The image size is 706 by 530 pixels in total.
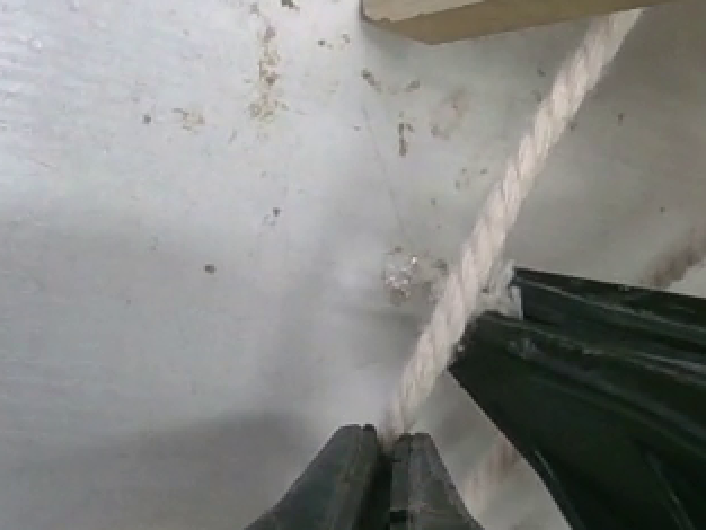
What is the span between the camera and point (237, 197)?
17.1 cm

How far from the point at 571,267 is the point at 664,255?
2.5cm

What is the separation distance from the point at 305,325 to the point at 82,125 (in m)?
0.052

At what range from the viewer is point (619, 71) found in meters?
0.214

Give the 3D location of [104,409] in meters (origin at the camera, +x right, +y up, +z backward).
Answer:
(-0.040, -0.024, -0.161)

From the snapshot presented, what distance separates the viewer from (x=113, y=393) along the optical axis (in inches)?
6.38

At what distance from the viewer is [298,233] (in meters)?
0.177

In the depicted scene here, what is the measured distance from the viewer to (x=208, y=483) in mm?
171

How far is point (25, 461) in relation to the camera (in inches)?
6.12

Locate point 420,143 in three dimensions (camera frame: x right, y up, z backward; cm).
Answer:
(1.3, 2.3, -18.9)

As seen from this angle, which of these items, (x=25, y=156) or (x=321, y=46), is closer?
(x=25, y=156)

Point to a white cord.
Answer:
[510,215]

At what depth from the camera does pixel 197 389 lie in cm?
16.9

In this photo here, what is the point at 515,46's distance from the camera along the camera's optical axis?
0.652ft

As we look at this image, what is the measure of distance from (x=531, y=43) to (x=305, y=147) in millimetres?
56

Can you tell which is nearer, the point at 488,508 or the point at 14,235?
the point at 14,235

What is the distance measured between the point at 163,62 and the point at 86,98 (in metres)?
0.014

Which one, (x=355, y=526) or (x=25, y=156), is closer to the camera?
(x=355, y=526)
